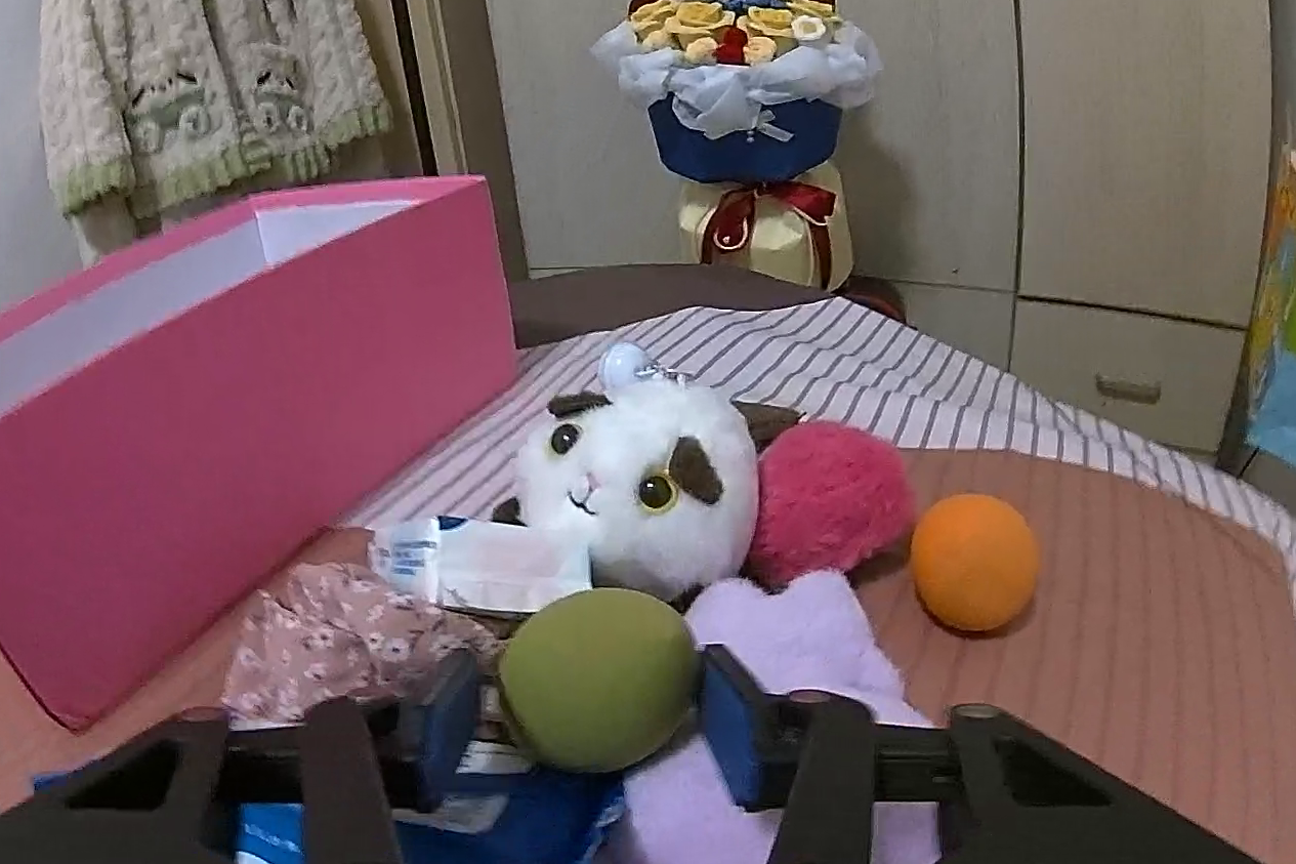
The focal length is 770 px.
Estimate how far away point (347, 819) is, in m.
0.067
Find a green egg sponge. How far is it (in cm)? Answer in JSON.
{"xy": [598, 683], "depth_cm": 13.2}
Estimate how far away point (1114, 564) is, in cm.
22.6
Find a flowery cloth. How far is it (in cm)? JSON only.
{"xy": [340, 642], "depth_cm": 18.2}
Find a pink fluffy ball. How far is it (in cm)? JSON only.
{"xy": [832, 503], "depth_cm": 21.8}
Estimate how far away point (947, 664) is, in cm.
20.3
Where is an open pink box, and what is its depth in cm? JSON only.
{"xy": [217, 467], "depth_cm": 24.9}
